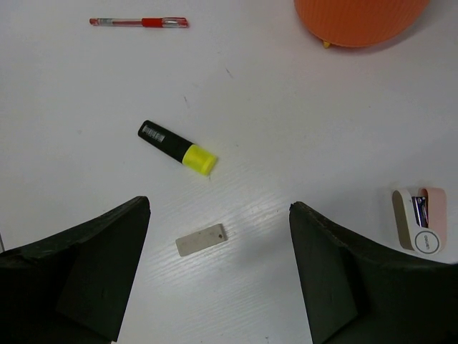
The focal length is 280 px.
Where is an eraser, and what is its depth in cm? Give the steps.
Pixel: (201, 240)
Edges: (177, 248), (224, 231)
Span in pixels = √((224 − 177)² + (248 − 231)²) = 50 px
Actual span ≈ 5.7 cm
Depth = focal length × actual span ÷ span in pixels = 280 × 5.7 ÷ 50 = 31.9 cm
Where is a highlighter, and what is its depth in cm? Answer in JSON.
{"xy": [177, 147], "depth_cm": 33.2}
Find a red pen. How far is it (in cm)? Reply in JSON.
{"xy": [139, 22], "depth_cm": 38.6}
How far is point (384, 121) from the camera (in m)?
0.308
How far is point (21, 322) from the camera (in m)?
0.064
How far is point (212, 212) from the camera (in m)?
0.326
